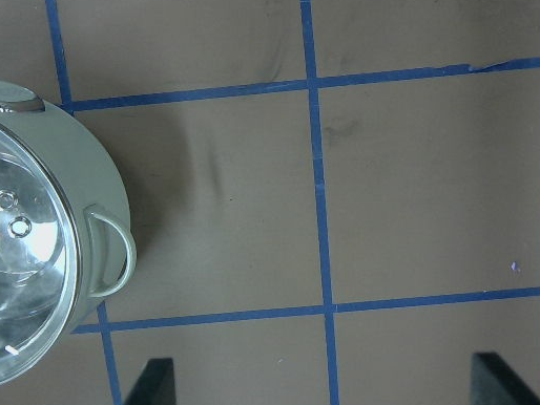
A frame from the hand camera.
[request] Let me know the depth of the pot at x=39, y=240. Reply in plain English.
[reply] I'd say 45.7 cm.
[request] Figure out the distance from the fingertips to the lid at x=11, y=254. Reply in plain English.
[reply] I'd put it at 39.4 cm.
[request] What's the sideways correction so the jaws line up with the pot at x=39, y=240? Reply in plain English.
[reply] Looks like 24.3 cm left.
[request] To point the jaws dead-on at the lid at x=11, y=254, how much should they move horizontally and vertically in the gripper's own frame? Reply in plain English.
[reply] Move the gripper 26.5 cm left and 3.2 cm down.
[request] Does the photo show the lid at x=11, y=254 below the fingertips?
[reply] No.
